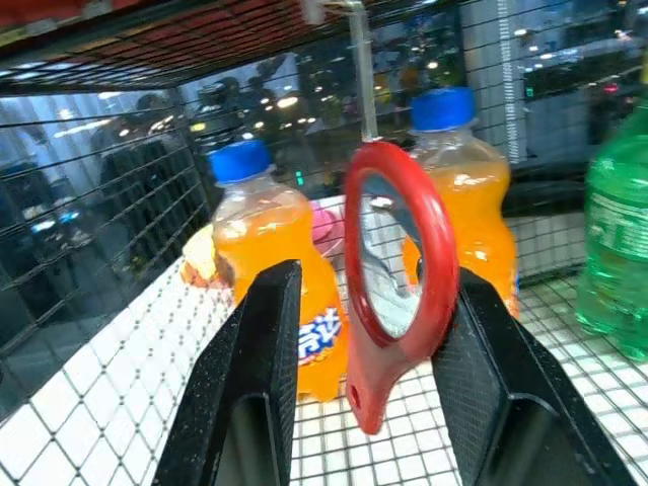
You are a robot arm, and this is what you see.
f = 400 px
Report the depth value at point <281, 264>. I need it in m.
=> Point <281, 264> sits about 0.099 metres away.
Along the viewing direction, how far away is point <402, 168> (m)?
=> The depth is 0.075 metres.
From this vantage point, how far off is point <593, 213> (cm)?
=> It's about 22.8 centimetres away.
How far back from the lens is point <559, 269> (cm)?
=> Depth: 32.4 centimetres.
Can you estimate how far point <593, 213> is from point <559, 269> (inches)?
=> That's roughly 4.3 inches.
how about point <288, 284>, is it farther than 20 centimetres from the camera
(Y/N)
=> N
